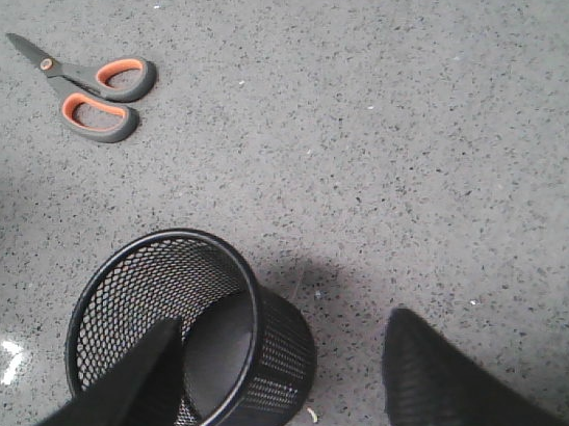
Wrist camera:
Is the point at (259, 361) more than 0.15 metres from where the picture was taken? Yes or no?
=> yes
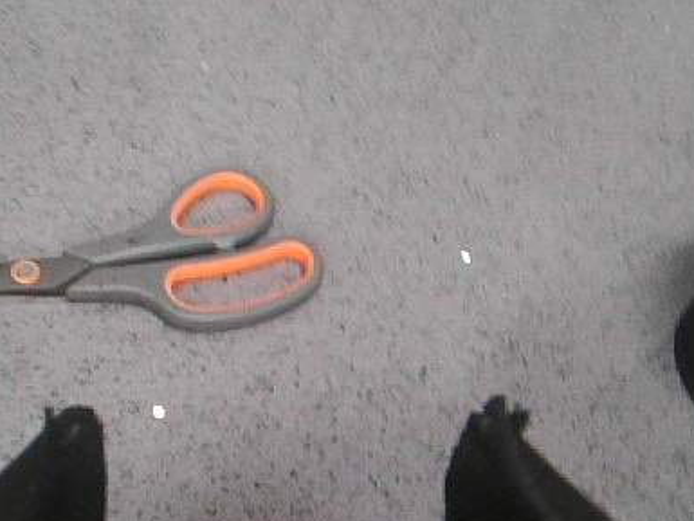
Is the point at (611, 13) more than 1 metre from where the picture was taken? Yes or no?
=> no
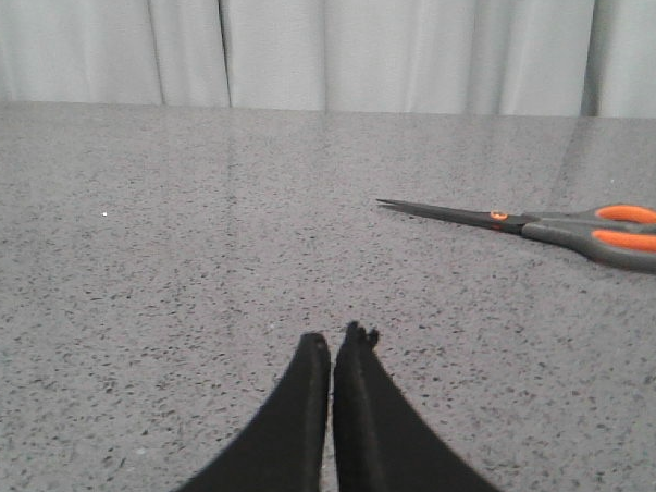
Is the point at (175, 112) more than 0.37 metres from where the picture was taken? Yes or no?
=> yes
